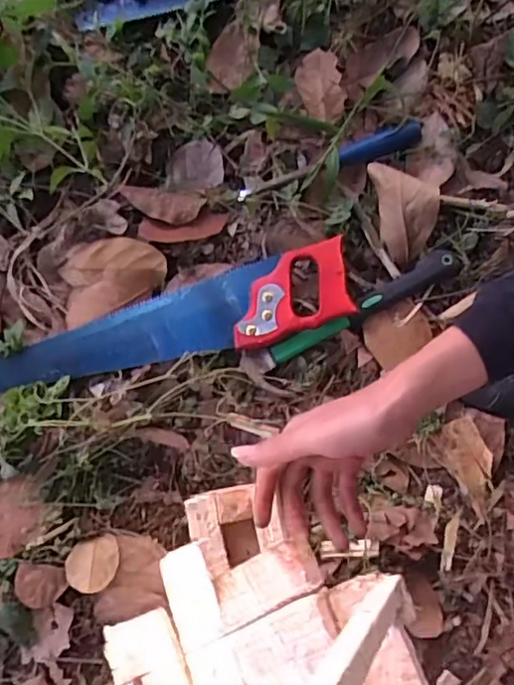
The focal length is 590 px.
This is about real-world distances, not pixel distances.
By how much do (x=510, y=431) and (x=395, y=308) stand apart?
0.177 meters

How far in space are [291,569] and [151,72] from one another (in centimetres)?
55.9

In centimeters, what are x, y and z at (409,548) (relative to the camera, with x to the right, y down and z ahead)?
(15.4, 20.6, 59.7)

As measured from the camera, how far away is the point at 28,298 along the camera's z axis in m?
0.677

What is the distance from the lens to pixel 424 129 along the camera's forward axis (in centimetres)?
66.8

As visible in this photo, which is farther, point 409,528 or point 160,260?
point 160,260

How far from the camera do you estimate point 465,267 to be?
2.082ft

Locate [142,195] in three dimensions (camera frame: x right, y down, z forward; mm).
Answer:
(-130, -169, 685)

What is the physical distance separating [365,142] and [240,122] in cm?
15.0

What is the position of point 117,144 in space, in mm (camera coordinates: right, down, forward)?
(-162, -232, 699)

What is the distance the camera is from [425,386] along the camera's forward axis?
428 millimetres

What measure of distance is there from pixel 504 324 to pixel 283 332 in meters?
0.256

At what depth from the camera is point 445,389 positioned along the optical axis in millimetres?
434

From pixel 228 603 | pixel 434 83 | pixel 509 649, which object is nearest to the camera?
pixel 228 603

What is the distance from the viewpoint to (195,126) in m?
0.678

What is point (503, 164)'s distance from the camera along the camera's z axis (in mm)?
655

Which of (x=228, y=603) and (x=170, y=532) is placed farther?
(x=170, y=532)

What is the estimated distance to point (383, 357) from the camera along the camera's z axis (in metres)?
0.649

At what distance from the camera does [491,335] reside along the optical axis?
43.0cm

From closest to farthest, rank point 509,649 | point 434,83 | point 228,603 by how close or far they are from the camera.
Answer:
1. point 228,603
2. point 509,649
3. point 434,83

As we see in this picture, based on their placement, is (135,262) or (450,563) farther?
(135,262)

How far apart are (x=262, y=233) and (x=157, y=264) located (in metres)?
0.125

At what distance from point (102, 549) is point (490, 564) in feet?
1.290
